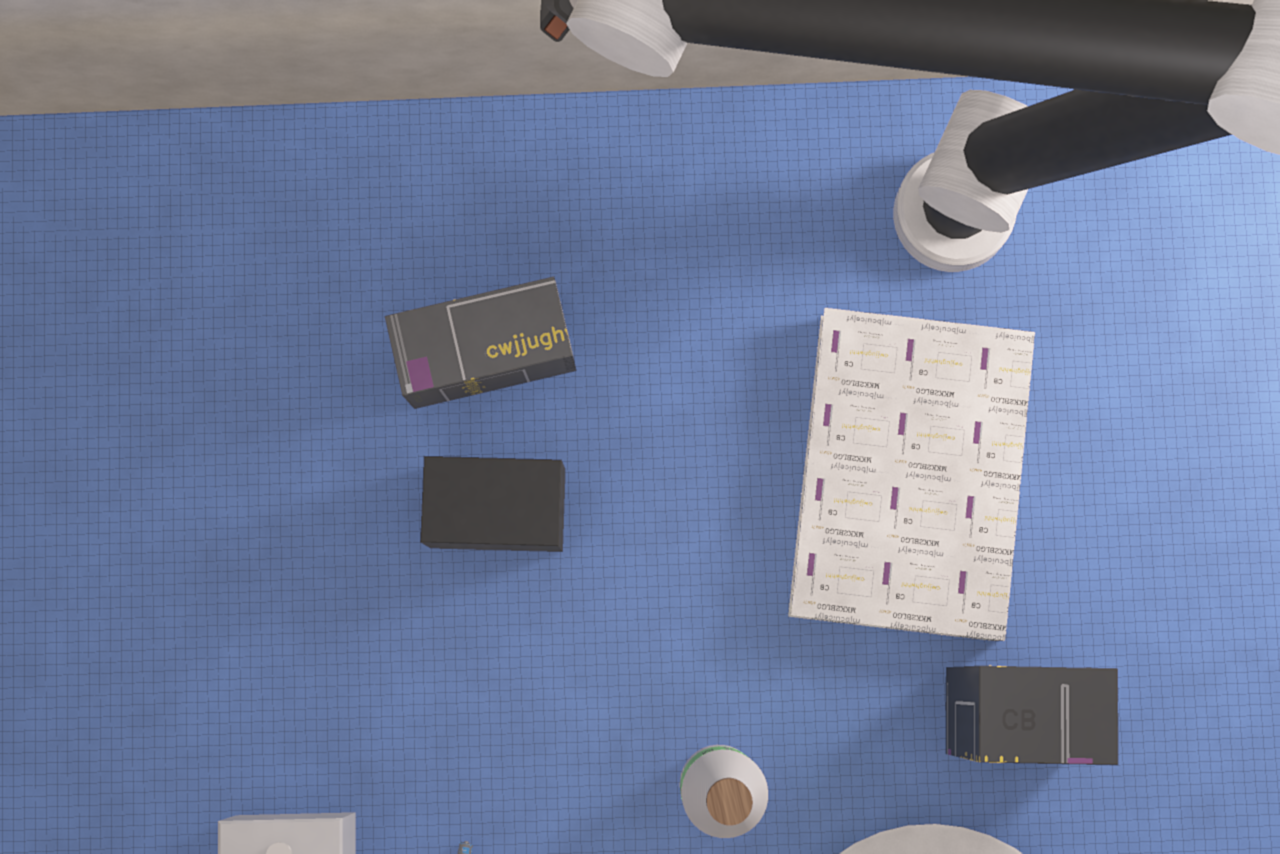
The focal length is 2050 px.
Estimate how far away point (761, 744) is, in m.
1.567
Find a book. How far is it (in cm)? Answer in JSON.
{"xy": [912, 475], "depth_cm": 155.7}
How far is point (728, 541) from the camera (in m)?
1.586
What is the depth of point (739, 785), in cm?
133.6
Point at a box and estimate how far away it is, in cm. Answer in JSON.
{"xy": [480, 343], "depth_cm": 152.8}
